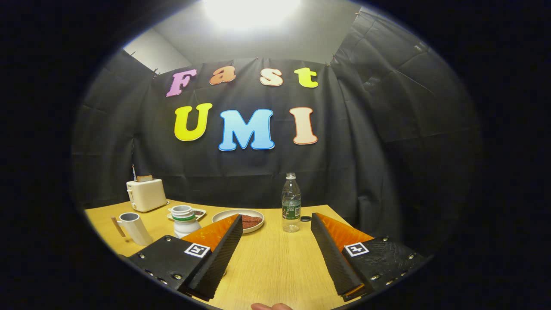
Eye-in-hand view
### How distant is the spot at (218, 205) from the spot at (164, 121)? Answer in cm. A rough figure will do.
81

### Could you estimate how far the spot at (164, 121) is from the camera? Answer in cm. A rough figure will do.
76

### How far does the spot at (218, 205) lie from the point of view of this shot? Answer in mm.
778

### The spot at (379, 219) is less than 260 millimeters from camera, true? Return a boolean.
False

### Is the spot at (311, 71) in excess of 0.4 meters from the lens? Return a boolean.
True

